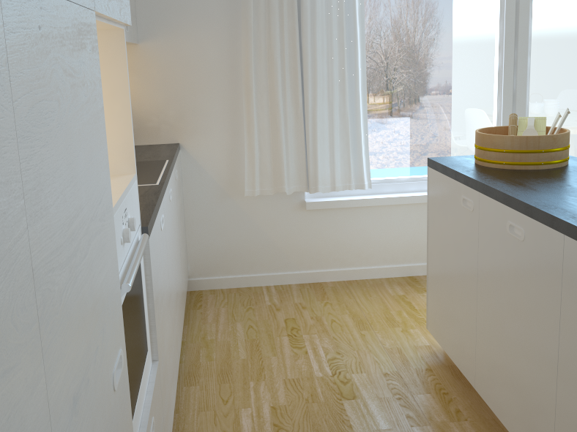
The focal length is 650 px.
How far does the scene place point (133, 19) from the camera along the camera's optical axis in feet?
11.7

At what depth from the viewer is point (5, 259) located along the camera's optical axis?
0.66 metres

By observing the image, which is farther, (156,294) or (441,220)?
(441,220)

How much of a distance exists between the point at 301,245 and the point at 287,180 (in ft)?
1.53

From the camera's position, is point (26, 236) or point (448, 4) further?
point (448, 4)

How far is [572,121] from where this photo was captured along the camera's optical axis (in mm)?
4262

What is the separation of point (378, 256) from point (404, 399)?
152cm

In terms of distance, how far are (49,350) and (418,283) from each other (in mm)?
3517

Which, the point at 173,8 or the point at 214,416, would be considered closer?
the point at 214,416

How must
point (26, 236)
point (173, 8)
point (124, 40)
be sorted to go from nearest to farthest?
point (26, 236), point (124, 40), point (173, 8)

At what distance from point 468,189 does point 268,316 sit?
1.54 metres

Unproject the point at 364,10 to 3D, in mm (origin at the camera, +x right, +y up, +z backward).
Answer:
(450, 1222, -3823)

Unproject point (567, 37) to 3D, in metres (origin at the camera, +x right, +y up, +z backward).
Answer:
(1.75, 1.13, -4.12)

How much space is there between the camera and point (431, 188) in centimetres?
301

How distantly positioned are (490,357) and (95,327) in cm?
179

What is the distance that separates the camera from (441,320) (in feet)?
9.87

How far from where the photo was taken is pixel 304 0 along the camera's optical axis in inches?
146

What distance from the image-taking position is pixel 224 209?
4039 mm

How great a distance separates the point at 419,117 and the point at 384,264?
0.97m

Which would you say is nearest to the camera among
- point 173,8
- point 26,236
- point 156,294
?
point 26,236

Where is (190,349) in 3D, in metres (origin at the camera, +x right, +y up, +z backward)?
(-0.50, -0.68, -3.31)

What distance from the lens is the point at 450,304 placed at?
287cm

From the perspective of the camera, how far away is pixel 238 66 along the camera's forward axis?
3839mm
